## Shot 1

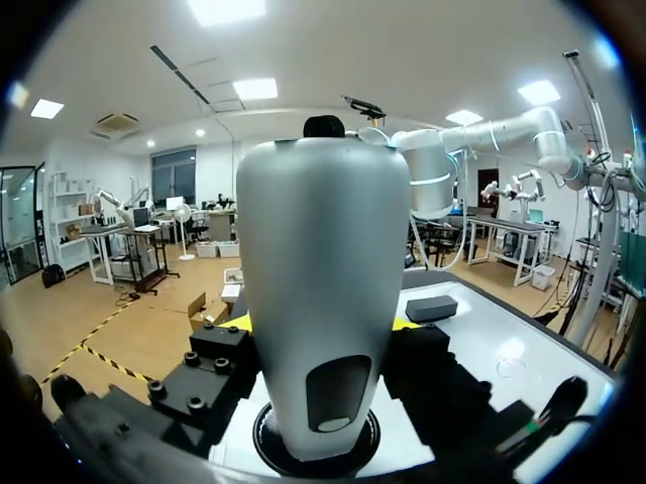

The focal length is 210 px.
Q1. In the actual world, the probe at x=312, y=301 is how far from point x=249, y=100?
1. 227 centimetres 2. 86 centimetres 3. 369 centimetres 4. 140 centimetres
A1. 3. 369 centimetres

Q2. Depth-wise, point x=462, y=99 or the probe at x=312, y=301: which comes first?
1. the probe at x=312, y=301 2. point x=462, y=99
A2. 1. the probe at x=312, y=301

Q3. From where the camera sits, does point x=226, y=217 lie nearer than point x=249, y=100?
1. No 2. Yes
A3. 1. No

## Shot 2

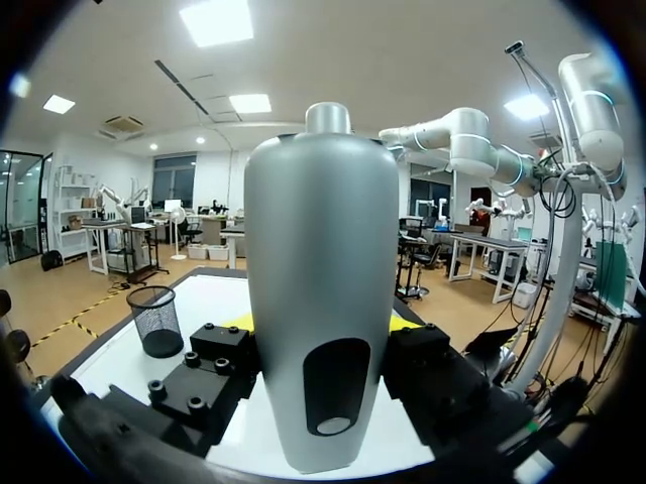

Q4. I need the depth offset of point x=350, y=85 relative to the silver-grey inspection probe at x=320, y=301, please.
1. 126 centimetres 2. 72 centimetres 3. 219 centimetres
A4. 3. 219 centimetres

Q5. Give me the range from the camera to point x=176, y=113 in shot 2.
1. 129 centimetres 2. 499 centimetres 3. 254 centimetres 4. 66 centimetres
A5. 3. 254 centimetres

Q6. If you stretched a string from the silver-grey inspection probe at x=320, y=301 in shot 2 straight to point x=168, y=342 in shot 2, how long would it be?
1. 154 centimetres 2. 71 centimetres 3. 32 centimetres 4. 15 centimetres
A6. 3. 32 centimetres

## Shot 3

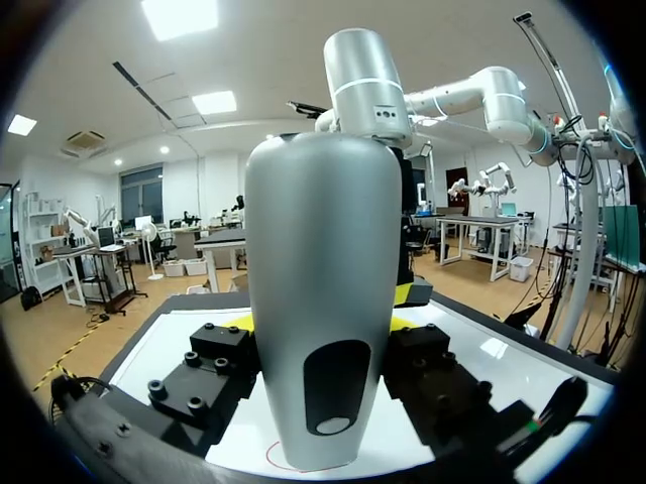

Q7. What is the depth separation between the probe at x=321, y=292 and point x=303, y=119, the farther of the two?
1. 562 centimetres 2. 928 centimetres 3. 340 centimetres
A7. 3. 340 centimetres

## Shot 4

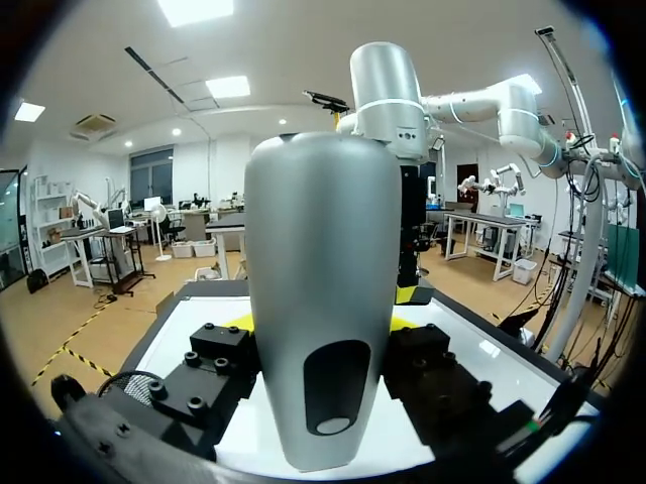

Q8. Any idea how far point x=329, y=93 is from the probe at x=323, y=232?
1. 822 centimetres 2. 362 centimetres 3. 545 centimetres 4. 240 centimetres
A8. 2. 362 centimetres

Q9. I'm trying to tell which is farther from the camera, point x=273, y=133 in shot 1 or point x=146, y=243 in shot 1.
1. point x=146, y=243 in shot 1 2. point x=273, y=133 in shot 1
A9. 2. point x=273, y=133 in shot 1

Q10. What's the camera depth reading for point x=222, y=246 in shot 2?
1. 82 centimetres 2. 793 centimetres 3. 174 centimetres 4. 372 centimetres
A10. 4. 372 centimetres

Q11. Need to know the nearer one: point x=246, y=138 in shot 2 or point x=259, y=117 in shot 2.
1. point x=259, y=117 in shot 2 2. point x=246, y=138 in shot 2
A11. 1. point x=259, y=117 in shot 2

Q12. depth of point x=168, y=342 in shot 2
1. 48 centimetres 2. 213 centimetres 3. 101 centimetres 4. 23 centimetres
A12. 4. 23 centimetres

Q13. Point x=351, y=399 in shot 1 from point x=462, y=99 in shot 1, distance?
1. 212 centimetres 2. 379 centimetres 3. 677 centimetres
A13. 2. 379 centimetres

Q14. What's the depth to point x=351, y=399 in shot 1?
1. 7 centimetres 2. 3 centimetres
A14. 1. 7 centimetres

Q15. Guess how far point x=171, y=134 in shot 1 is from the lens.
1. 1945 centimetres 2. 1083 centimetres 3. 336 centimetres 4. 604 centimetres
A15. 3. 336 centimetres

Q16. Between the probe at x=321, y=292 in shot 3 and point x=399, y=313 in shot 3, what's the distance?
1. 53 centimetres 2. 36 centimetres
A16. 2. 36 centimetres

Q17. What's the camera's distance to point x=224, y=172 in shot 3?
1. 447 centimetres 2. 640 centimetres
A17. 1. 447 centimetres

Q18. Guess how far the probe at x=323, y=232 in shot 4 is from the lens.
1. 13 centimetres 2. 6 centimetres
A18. 2. 6 centimetres

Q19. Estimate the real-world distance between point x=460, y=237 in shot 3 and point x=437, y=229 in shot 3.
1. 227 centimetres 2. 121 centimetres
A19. 2. 121 centimetres

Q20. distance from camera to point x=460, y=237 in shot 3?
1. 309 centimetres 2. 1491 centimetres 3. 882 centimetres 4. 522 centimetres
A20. 1. 309 centimetres

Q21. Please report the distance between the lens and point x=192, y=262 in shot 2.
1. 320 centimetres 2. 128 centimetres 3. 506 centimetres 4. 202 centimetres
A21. 1. 320 centimetres

